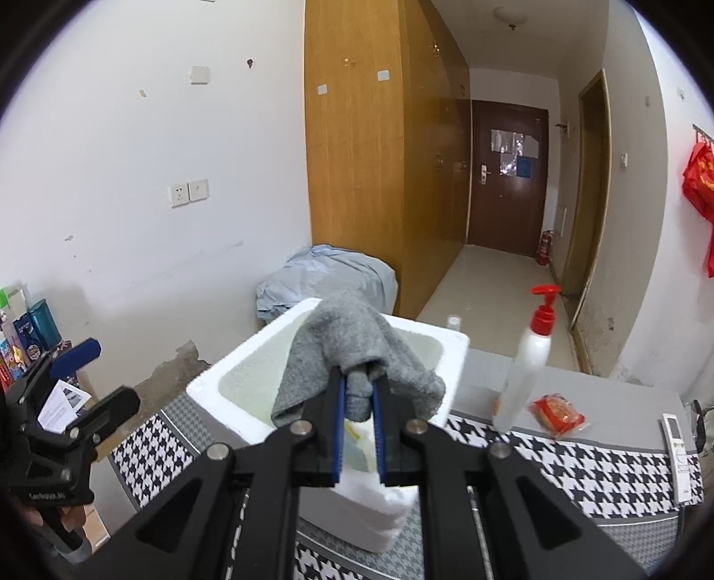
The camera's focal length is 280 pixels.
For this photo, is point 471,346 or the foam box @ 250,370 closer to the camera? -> Of the two, point 471,346 and the foam box @ 250,370, the one nearest the camera is the foam box @ 250,370.
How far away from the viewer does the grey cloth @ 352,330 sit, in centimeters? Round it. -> From the viewpoint of this photo, the grey cloth @ 352,330 is 12 cm away.
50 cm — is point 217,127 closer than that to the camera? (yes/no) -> No.
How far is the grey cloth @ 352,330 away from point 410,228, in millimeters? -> Going straight from the grey cloth @ 352,330 to point 410,228 covers 1402 mm.
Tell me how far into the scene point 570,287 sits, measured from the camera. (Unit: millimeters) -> From where the picture was taken, point 570,287 is about 2090 mm away.
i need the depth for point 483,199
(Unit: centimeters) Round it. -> In camera coordinates, point 483,199 has a depth of 317 cm.
